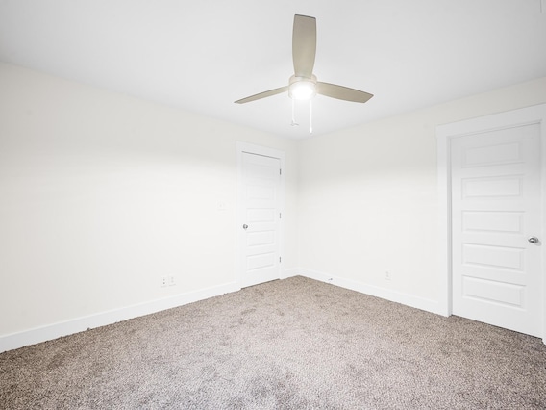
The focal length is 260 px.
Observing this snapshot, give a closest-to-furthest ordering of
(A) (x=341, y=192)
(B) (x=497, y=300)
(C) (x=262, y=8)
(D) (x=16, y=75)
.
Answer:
(C) (x=262, y=8)
(D) (x=16, y=75)
(B) (x=497, y=300)
(A) (x=341, y=192)

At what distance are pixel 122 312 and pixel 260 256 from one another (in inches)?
79.6

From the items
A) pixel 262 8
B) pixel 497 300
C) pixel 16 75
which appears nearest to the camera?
pixel 262 8

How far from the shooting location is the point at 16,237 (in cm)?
213

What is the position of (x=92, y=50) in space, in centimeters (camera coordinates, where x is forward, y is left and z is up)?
(197, 142, 121)

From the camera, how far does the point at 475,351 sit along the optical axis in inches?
89.8

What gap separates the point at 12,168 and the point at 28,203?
1.03 feet

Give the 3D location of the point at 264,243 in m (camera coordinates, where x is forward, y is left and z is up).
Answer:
(4.17, 0.14, -0.63)

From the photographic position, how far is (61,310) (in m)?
2.34

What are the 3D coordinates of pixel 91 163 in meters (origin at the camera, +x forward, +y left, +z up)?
(2.53, 1.83, 0.42)

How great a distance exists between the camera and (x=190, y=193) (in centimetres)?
328

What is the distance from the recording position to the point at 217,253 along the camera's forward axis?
3.55 metres

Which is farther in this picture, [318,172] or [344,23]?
[318,172]

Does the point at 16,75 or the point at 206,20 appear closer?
the point at 206,20

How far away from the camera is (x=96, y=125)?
2.57 m

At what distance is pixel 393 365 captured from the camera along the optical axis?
205cm

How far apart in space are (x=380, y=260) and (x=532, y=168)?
71.6 inches

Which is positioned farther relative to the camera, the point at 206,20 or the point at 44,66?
the point at 44,66

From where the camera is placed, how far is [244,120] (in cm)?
361

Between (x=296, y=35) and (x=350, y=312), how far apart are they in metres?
2.83

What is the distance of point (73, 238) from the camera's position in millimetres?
2407

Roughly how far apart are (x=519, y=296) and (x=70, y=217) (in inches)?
175

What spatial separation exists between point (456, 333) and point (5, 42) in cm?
458
